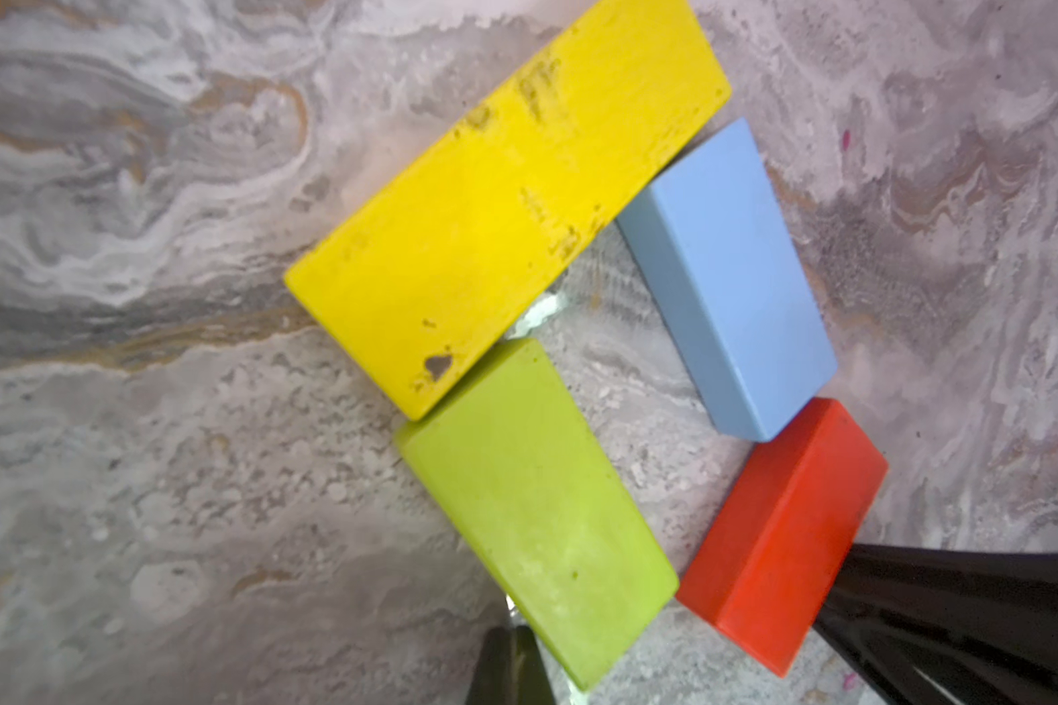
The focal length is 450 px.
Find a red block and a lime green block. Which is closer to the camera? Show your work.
Red block: at (759, 578), depth ≈ 10.4 cm
Lime green block: at (504, 453), depth ≈ 7.9 cm
Depths: 7.9 < 10.4
Answer: lime green block
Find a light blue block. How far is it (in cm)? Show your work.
Pixel: (705, 229)
Edges: (677, 161), (796, 412)
Size in the image = √((796 - 677)² + (412 - 161)²) = 278 px
Actual size ≈ 5.9 cm
Depth = focal length · actual size / size in the image = 450 · 5.9 / 278 = 9.6 cm
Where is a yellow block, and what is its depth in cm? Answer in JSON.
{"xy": [432, 268], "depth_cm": 7.3}
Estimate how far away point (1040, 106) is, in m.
0.16
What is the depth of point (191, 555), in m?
0.08
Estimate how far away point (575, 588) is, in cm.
8.6
